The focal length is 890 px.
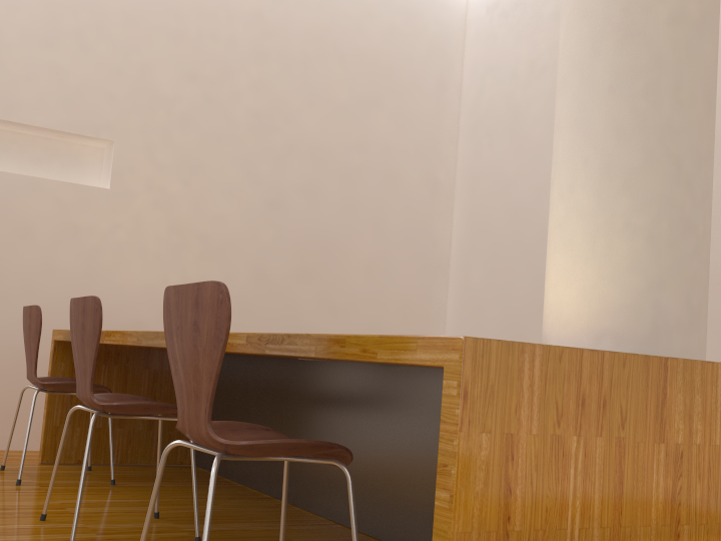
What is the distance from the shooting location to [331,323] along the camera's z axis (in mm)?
5363

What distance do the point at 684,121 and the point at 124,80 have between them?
337 centimetres

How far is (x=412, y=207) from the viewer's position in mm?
5695

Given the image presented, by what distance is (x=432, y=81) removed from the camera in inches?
229

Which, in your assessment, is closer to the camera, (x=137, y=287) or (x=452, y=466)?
(x=452, y=466)

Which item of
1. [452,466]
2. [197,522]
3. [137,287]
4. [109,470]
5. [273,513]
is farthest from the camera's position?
[137,287]

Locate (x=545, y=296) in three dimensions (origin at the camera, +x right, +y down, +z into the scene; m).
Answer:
(0.50, 0.07, 2.42)

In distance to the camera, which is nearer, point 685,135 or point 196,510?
point 685,135

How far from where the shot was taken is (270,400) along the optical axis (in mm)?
3673

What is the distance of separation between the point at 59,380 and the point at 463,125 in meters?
3.18

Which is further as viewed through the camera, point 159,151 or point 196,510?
point 159,151

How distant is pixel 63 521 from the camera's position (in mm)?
2767

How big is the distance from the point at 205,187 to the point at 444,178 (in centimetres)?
165

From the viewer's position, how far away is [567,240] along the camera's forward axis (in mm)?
2323

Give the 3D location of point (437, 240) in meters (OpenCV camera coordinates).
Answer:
(0.50, -0.19, 5.78)

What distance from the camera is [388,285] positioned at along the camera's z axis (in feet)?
18.3

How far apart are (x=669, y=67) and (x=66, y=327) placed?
338 centimetres

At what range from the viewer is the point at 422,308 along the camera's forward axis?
5.69m

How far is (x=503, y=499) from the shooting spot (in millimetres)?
1373

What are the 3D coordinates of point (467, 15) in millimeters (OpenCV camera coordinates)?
(719, -1715, 5995)

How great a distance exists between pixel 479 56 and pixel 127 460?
11.1 ft

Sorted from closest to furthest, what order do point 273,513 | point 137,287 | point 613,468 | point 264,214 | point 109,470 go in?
point 613,468 → point 273,513 → point 109,470 → point 137,287 → point 264,214

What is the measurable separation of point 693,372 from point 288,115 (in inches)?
157
